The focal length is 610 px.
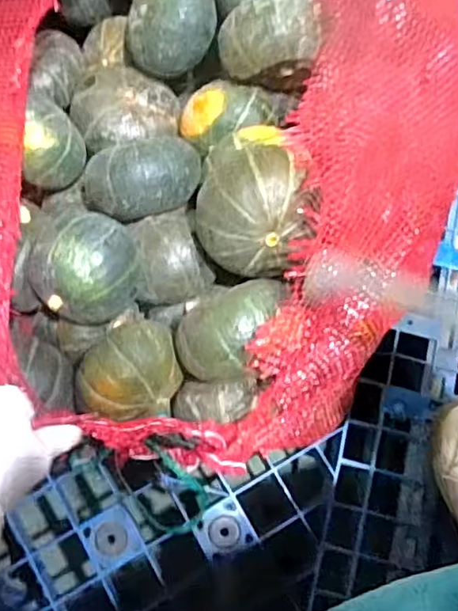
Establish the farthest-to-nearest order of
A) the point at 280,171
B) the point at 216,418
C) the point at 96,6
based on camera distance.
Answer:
the point at 96,6 → the point at 216,418 → the point at 280,171

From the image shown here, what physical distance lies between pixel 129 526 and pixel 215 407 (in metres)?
0.196

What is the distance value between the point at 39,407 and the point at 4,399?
105mm

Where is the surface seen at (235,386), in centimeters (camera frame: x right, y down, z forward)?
(0.5, 6.7, 50.7)

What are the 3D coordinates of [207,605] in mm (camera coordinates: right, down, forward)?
(-24, 329, 665)

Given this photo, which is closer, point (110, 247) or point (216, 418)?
point (110, 247)

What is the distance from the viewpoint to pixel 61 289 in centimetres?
44.1

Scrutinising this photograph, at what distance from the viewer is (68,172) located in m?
0.528

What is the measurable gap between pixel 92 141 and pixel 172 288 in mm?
167

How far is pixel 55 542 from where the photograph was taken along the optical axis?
711 millimetres

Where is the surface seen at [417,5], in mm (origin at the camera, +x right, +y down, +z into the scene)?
(159, -255, 542)

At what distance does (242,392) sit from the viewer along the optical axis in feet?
1.664

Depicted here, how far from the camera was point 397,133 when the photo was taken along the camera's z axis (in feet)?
1.688

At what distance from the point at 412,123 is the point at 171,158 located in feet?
0.667

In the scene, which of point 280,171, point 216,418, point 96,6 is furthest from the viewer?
point 96,6

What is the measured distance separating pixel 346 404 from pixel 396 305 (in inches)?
4.77

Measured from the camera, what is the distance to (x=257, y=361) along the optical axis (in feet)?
1.416

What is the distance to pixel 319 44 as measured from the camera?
0.515 meters

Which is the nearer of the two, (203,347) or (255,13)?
(203,347)

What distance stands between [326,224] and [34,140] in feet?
0.836

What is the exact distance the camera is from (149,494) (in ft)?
2.432

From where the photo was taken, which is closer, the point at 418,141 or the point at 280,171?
the point at 280,171

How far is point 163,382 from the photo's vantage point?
0.480 metres
